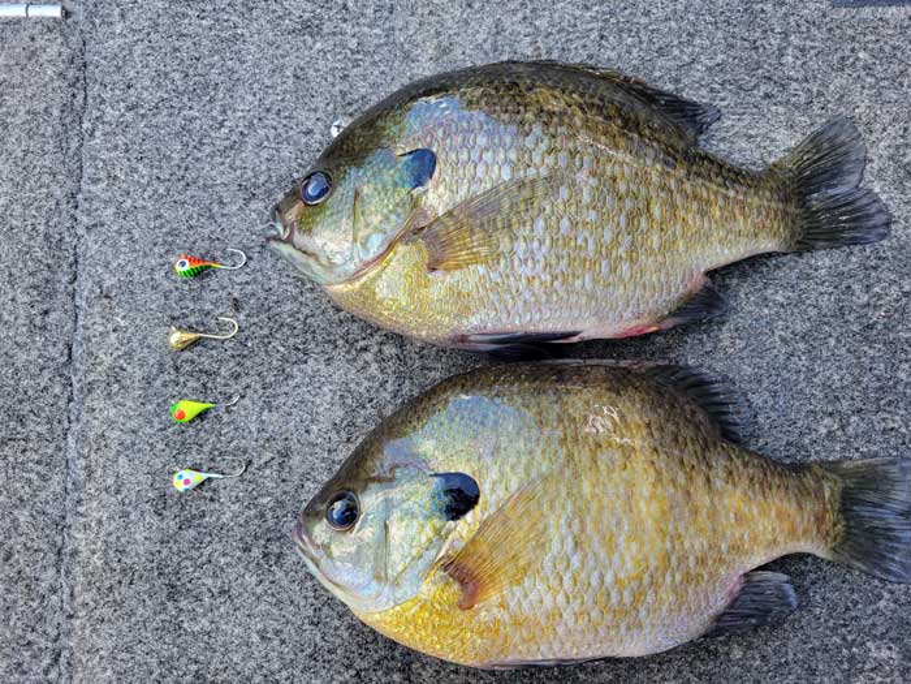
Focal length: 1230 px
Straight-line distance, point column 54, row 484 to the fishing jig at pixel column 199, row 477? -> About 57 millimetres, straight-line.
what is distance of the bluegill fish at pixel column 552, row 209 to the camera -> It's about 398 millimetres away.
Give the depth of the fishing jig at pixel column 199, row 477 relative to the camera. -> Around 441 millimetres.
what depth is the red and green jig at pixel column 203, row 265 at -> 449 millimetres, roughly.
